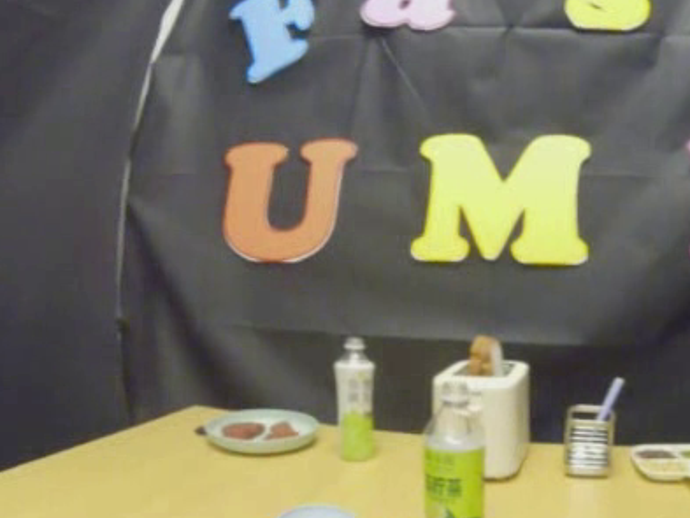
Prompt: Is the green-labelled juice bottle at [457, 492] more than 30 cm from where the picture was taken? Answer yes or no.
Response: Yes.

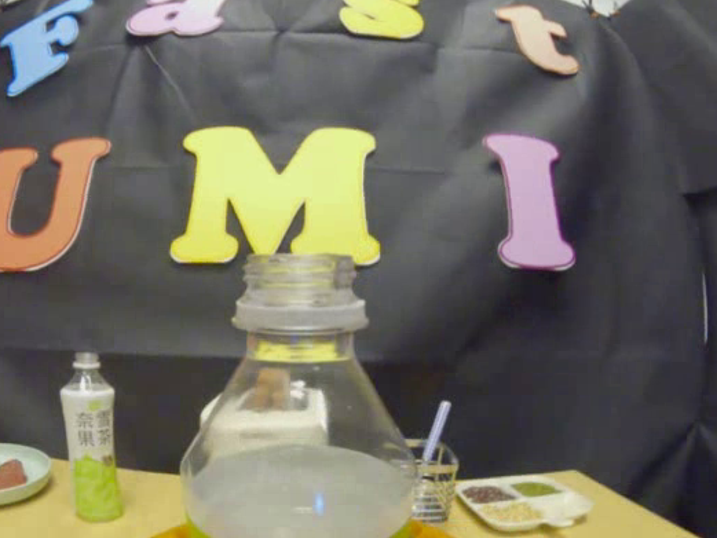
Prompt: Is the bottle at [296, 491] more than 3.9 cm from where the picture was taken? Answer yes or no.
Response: Yes.

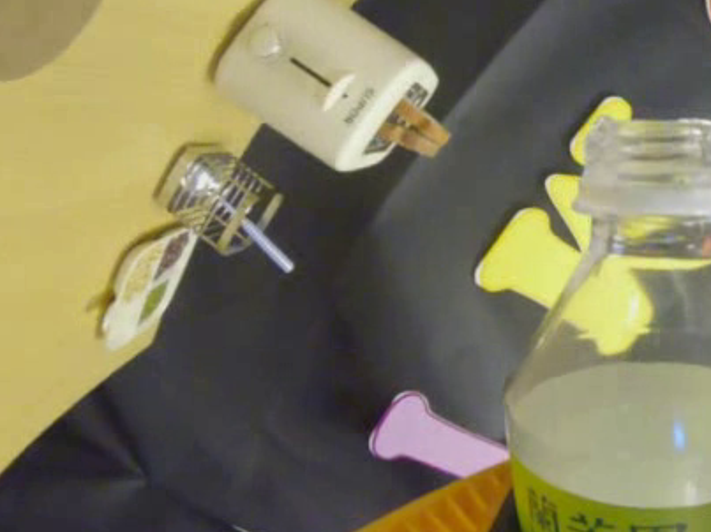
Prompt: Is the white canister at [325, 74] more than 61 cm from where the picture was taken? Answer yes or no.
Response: No.

